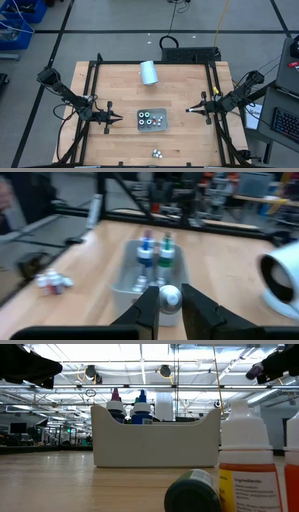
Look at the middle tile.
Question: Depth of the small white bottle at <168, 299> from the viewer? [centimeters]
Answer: 9.5 cm

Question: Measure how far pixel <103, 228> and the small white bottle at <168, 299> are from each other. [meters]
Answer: 0.629 m

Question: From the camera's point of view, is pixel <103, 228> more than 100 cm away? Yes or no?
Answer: No

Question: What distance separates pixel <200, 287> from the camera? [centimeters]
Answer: 41.8 cm

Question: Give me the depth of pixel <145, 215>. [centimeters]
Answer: 74.6 cm

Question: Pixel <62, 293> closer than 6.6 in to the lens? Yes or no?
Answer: No

